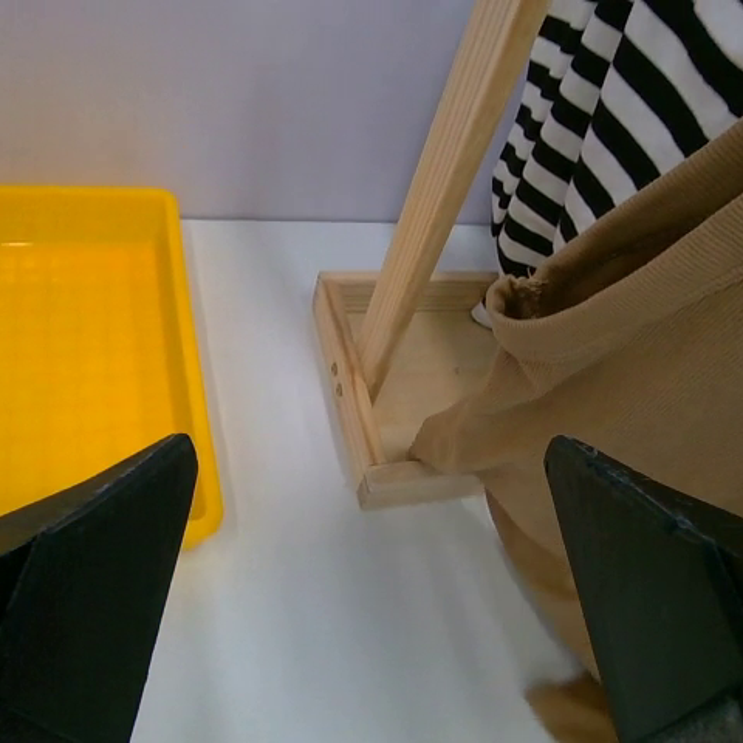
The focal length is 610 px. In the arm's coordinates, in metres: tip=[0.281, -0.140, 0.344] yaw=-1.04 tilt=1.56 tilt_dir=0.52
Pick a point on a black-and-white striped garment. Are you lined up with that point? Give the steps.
Black-and-white striped garment: pixel (636, 81)
Where the gripper would land if lowered vertically: (257, 718)
Offset right in the picture ≈ 0.179 m
Offset up in the picture ≈ 0.329 m
Picture right, in the arm's axes = (cos(yaw), sin(yaw)) = (cos(-1.04), sin(-1.04)) = (0.506, -0.862)
Picture up, in the arm's axes = (-sin(yaw), cos(yaw)) = (0.862, 0.506)
Move = offset right × picture right + offset up × picture up = 0.179 × (0.506, -0.862) + 0.329 × (0.862, 0.506) = (0.374, 0.012) m
Goal = tip + move = (0.281, -0.140) + (0.374, 0.012) = (0.655, -0.128) m
Length of the move = √(0.374² + 0.012²) = 0.374 m
Lined up (within 0.02 m)? 0.374 ≥ 0.02, so no
